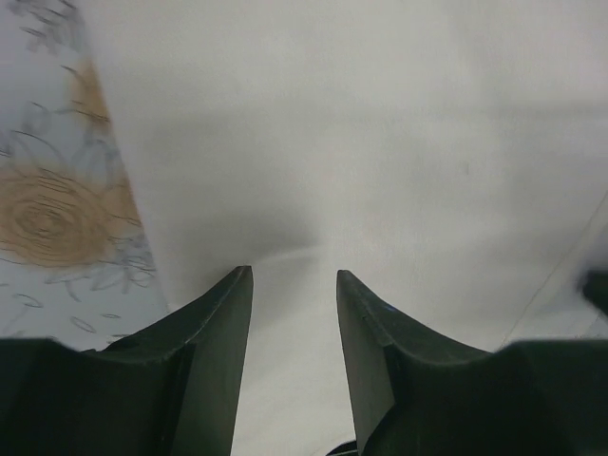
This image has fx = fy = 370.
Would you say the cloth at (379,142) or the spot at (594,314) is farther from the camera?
The spot at (594,314)
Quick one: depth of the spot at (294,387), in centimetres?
Around 22.8 centimetres
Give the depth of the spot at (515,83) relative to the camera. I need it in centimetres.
Around 13.8 centimetres
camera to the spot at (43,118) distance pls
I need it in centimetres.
Around 11.4 centimetres
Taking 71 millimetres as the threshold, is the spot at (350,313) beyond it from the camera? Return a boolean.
True
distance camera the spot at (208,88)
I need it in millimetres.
Around 119 millimetres
